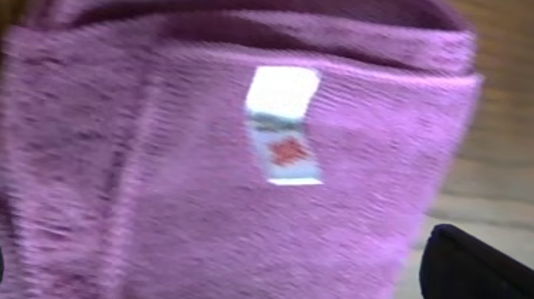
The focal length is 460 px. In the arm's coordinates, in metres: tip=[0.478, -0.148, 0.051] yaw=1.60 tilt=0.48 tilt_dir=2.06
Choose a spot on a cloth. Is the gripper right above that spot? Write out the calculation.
Cloth: at (161, 245)
Spot straight below the gripper: (144, 171)
Error right in the image ~ 0.006 m
Error up in the image ~ -0.026 m
Image right, in the arm's axes = (cos(yaw), sin(yaw)) = (cos(1.60), sin(1.60)) = (-0.029, 1.000)
Image up, in the arm's axes = (-sin(yaw), cos(yaw)) = (-1.000, -0.029)
Move = error right * image right + error up * image up = 0.006 * (-0.029, 1.000) + (-0.026) * (-1.000, -0.029) = (0.026, 0.007) m
New position = tip + move = (0.478, -0.148) + (0.026, 0.007) = (0.504, -0.141) m
Distance to move = sqrt(0.026**2 + 0.007**2) = 0.027 m
Lined up (within 0.02 m)? 0.027 >= 0.02, so no
